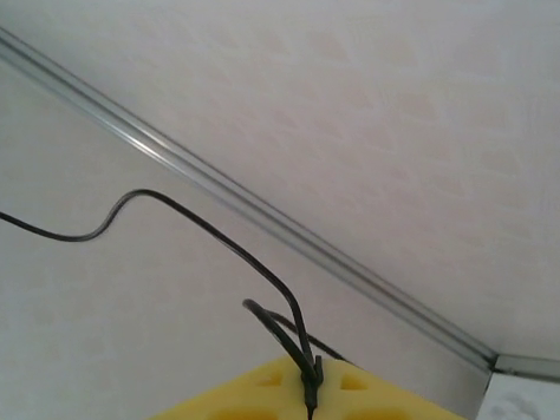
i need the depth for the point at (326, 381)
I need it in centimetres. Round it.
The point at (326, 381) sits 8 centimetres from the camera.
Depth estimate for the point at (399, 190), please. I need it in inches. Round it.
The depth of the point at (399, 190) is 17 inches.
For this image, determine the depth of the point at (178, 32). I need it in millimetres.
The camera sees the point at (178, 32) at a depth of 387 millimetres.
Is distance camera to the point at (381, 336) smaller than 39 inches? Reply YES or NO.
YES.
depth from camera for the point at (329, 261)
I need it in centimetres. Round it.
The point at (329, 261) appears at a camera distance of 72 centimetres.
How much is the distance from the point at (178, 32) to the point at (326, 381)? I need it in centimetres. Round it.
A straight line from the point at (178, 32) to the point at (326, 381) would be 37 centimetres long.
